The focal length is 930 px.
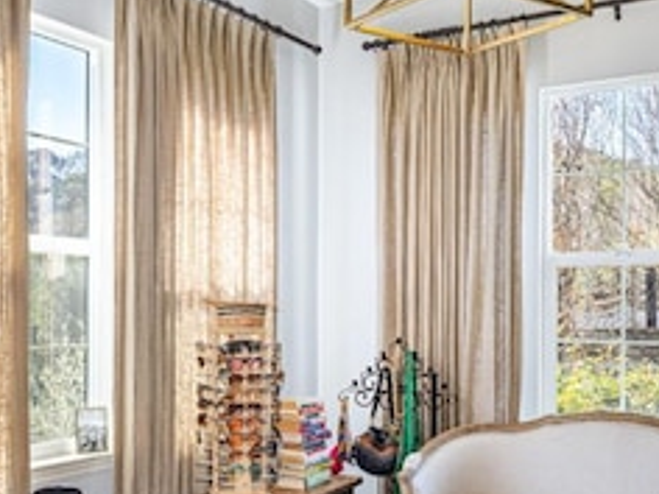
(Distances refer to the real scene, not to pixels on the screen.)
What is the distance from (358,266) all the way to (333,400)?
0.71m

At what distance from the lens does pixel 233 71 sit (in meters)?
4.11

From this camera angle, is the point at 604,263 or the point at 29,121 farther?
the point at 604,263

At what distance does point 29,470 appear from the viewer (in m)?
2.95

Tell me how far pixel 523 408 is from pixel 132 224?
1.96 m

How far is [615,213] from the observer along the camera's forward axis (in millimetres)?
4205

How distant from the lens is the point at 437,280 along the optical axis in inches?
173

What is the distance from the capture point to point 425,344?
14.4ft

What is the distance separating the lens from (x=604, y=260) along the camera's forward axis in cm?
419

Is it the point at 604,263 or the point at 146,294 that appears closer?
the point at 146,294

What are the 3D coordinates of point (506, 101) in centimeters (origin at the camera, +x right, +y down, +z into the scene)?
(79, -64, 430)

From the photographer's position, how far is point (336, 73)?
488cm

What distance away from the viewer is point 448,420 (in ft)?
14.1

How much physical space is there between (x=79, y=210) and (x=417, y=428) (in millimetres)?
1865

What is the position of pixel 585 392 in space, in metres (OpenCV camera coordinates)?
(1.13, 0.66, 4.21)

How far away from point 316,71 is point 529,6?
3.65 feet

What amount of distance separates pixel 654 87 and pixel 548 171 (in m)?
0.56

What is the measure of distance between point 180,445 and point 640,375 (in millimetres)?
2004

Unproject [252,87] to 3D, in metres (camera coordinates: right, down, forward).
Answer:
(-0.36, -0.71, 4.23)

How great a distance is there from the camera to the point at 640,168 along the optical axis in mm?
4172
